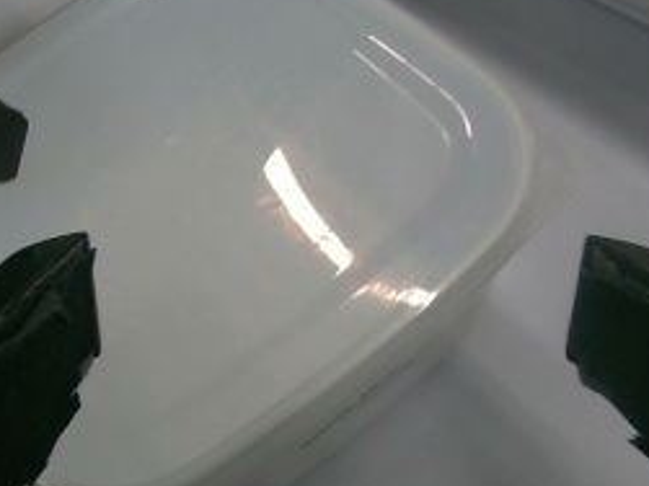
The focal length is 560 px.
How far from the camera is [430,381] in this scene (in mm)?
150

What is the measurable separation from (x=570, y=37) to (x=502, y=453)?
13.6cm

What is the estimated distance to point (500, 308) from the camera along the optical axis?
0.156 metres

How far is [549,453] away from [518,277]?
1.79 inches

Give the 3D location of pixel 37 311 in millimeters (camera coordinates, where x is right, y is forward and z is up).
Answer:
(-34, 64, -8)

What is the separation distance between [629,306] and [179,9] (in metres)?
0.133

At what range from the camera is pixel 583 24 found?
0.634 ft

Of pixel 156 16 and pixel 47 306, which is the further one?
pixel 156 16

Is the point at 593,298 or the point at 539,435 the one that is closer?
the point at 593,298

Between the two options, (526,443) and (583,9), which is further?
(583,9)

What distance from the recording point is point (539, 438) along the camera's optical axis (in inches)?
5.54

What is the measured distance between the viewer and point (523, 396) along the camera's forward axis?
0.477ft

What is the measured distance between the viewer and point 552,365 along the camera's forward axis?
0.147m

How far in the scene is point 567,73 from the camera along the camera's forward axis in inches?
7.31

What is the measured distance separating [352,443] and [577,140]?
11.1 cm

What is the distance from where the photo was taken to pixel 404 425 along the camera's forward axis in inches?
5.78

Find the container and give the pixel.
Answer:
[254, 192]

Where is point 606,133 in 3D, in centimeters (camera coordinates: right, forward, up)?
(8.4, 17.4, 3.3)
